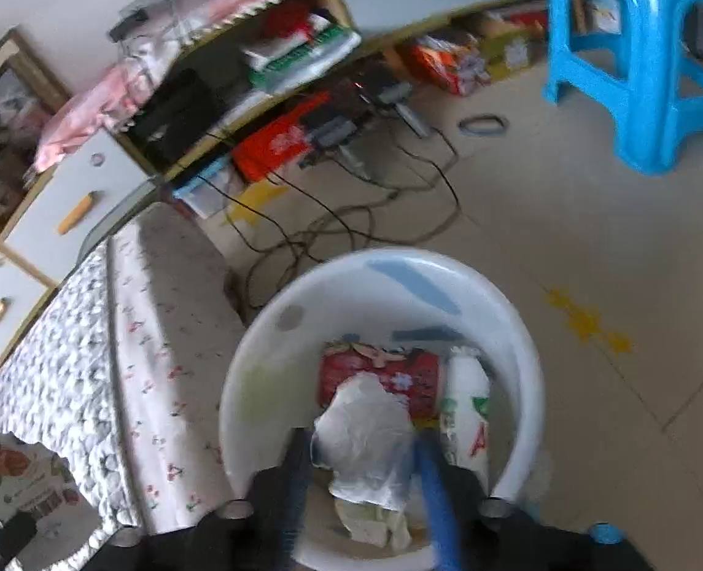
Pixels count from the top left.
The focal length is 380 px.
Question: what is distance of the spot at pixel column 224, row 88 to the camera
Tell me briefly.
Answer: Looks like 0.798 metres.

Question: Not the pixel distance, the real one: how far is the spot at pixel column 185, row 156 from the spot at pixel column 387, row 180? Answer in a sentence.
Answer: The distance is about 0.443 metres.

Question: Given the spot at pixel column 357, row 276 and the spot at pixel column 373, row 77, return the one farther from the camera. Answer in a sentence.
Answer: That would be the spot at pixel column 373, row 77.

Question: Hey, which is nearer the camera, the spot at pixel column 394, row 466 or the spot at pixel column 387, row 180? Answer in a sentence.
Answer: The spot at pixel column 394, row 466 is nearer the lens.

